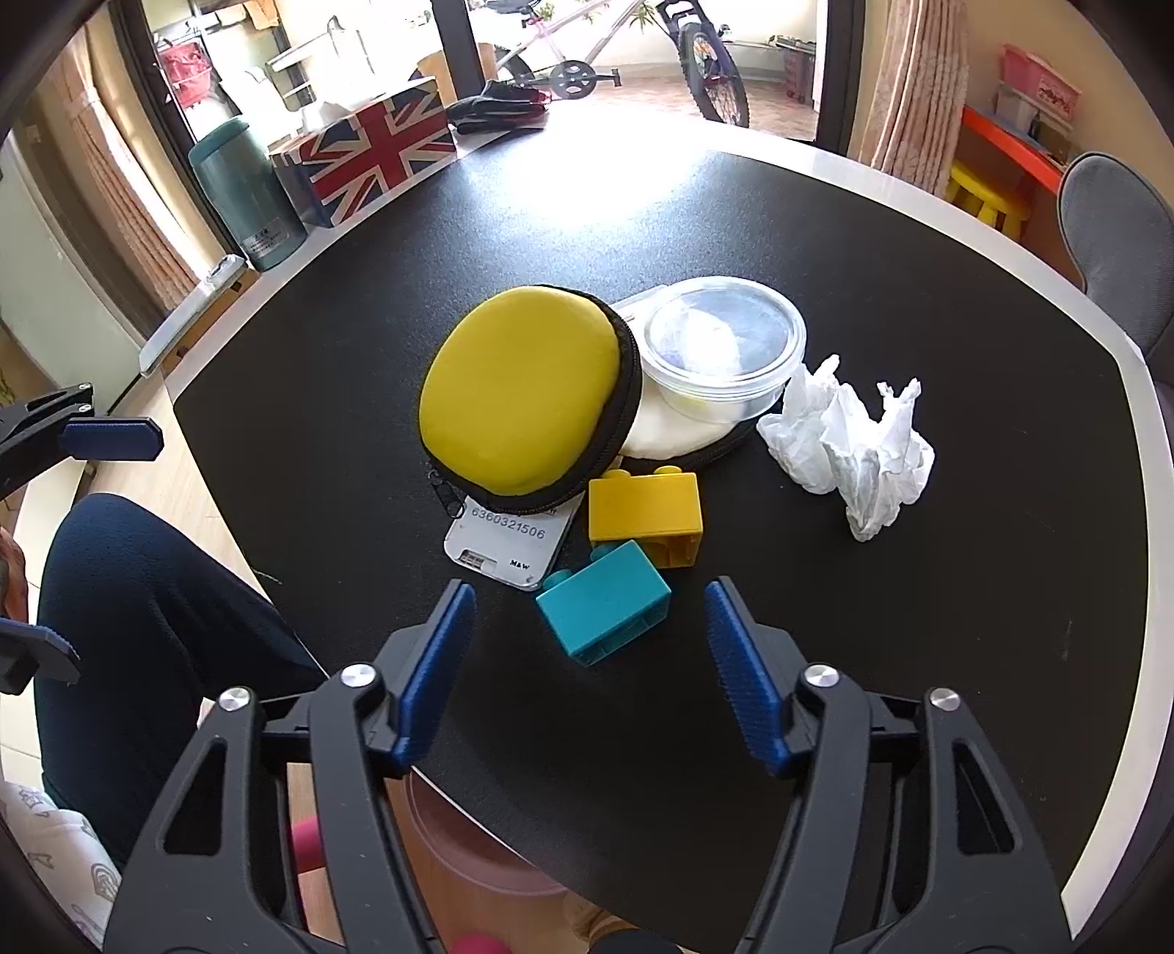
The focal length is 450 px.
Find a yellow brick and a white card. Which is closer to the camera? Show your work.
Yellow brick: pixel (646, 514), depth ≈ 12.3 cm
White card: pixel (505, 547), depth ≈ 14.8 cm
Depths: 12.3 < 14.8
Closer: yellow brick
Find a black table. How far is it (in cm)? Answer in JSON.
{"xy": [954, 624], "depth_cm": 11.7}
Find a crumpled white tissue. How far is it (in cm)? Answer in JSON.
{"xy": [852, 448], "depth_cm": 11.1}
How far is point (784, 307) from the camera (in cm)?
14.0
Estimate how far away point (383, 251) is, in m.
0.279
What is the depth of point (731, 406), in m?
0.147
